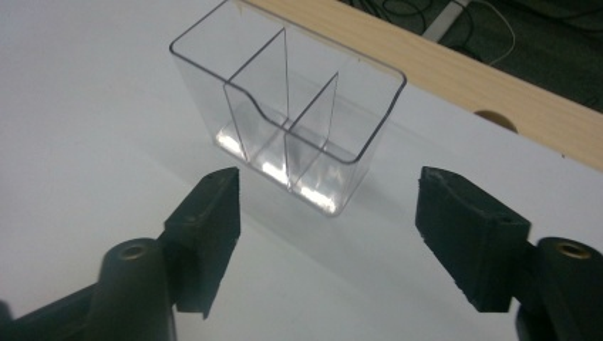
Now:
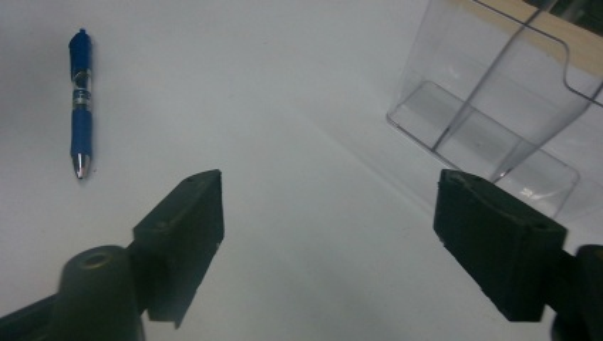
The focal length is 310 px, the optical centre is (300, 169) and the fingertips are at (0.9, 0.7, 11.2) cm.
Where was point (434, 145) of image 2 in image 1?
[251, 160]
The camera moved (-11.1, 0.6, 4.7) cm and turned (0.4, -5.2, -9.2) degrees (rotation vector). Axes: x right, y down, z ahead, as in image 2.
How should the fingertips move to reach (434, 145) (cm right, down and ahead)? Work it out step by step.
Match in image 1: (251, 160)
Lens distortion: small
Corrected for the turn = (251, 160) rotated by (-0.4, 5.2, 9.2) degrees = (281, 157)
Parallax in x = 281 - 434 = -153 px
Pixels from centre = 281 - 300 = -19 px
Depth = (focal length × move right - pixels from centre × move ahead) / parallax = (310 × (-11.1) - (-19) × 4.7) / (-153) = (-3441 - (-89.3)) / (-153) = -3351.7 / (-153) = 21.9 cm
Right of the camera = (x - centre x) × depth / focal length = (434 - 300) × 21.9 / 310 = 9.5 cm
Down from the camera = (y - centre y) × depth / focal length = (145 - 169) × 21.9 / 310 = -1.7 cm
Offset = (right, down, depth) - fingertips = (9.5, -1.7, 21.9) - (0.9, 0.7, 11.2) = (8.6, -2.4, 10.7) cm
Between the fingers? no
